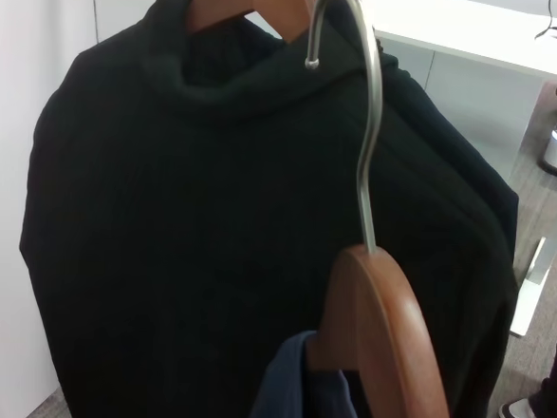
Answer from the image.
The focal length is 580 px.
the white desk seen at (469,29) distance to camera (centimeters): 176.6
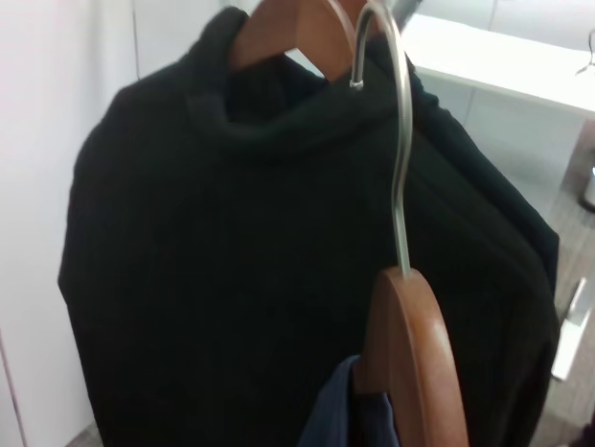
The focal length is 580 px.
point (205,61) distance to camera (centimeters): 46.7
